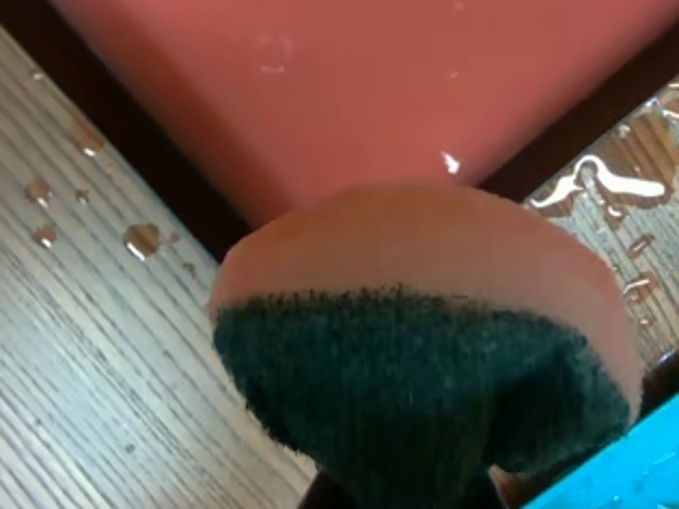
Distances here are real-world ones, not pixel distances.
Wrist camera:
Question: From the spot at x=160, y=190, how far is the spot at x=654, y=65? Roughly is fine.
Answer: About 16 centimetres, straight-line.

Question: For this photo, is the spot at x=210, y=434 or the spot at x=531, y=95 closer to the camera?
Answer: That's the spot at x=531, y=95.

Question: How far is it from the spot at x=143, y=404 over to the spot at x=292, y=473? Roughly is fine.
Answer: Looks like 6 centimetres.

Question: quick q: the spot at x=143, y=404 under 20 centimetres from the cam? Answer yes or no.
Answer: No.

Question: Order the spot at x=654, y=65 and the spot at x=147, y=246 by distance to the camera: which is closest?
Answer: It's the spot at x=654, y=65.

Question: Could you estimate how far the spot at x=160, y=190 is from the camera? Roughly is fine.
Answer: I'd say 22 centimetres.

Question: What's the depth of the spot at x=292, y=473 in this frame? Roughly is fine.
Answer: The spot at x=292, y=473 sits about 28 centimetres away.

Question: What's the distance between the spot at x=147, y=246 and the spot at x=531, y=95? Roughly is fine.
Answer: Roughly 15 centimetres.

